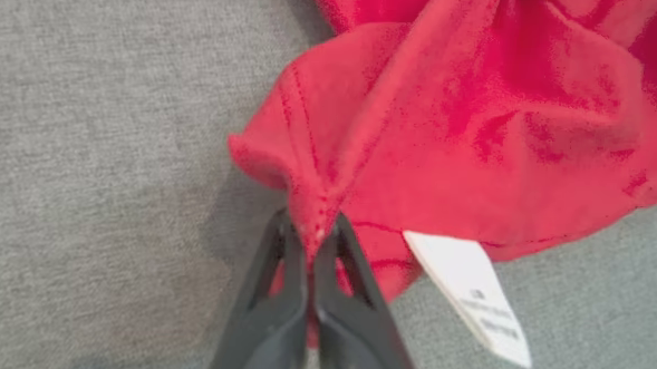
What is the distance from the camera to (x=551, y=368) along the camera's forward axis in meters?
0.199

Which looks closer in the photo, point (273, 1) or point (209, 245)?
point (209, 245)

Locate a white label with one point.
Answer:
[475,299]

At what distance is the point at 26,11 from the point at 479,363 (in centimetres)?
17.9

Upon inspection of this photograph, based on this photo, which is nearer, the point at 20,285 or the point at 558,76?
the point at 20,285

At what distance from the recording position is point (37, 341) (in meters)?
0.135

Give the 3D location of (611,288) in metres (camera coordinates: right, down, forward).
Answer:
(0.115, 0.042, 0.221)

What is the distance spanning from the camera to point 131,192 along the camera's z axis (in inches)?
5.96

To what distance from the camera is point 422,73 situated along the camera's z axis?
0.149 metres

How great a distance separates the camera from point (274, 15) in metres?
0.184

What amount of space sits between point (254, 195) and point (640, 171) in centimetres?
14.9

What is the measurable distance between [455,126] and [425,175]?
0.073 ft

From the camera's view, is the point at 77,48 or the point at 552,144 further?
the point at 552,144

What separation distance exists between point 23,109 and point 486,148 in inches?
5.16

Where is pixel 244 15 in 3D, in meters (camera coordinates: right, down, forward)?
(-0.028, -0.056, 0.180)

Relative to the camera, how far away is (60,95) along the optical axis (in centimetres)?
15.1

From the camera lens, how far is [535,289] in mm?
204

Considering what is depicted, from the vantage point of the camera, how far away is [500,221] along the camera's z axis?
0.515 ft
